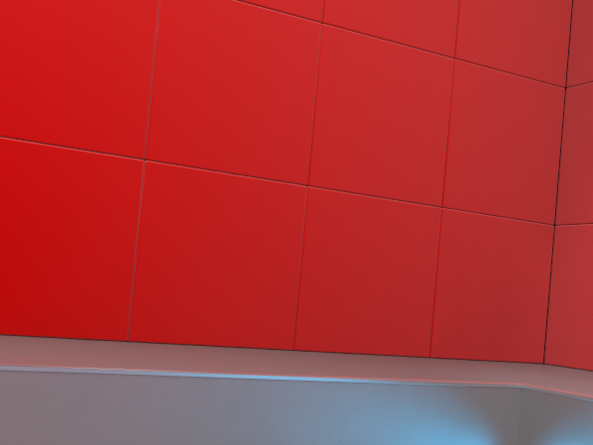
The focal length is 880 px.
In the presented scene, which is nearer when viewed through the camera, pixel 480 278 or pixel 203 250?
pixel 203 250

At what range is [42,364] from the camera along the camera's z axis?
5.26ft

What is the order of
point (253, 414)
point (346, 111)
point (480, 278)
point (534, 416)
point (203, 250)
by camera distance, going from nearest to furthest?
1. point (253, 414)
2. point (534, 416)
3. point (203, 250)
4. point (346, 111)
5. point (480, 278)

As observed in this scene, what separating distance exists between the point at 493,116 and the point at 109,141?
1318mm

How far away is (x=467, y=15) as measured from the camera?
297cm

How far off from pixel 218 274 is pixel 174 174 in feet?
1.01

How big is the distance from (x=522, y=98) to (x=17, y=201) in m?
1.72

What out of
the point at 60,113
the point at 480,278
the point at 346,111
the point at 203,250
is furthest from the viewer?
the point at 480,278

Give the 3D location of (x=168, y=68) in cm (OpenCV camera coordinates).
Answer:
(-35, -42, 250)

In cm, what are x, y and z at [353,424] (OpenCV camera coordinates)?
(12, 42, 180)

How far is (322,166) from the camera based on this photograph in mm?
2705

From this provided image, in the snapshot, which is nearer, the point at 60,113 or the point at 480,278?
the point at 60,113

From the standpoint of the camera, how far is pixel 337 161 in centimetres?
273

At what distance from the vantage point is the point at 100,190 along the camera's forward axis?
7.89 feet

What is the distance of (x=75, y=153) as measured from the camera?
2383mm

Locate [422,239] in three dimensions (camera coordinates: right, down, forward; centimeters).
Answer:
(41, 5, 286)

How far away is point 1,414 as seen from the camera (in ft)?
4.95

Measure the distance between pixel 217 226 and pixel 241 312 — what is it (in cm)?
26

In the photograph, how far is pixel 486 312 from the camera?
296cm

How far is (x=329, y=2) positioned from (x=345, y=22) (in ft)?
0.25

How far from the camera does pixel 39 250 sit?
7.65 feet

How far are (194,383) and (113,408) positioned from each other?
0.16m

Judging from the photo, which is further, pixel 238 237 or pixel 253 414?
pixel 238 237
